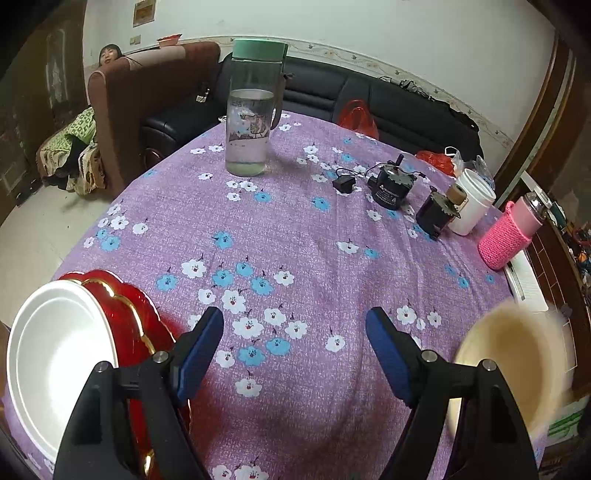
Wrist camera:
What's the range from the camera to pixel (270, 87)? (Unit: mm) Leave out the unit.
242
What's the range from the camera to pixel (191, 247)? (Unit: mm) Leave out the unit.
239
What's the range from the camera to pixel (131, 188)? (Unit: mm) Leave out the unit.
268
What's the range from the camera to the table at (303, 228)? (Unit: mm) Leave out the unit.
289
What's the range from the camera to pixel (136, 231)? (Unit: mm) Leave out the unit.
230
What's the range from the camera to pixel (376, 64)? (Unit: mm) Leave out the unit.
1050
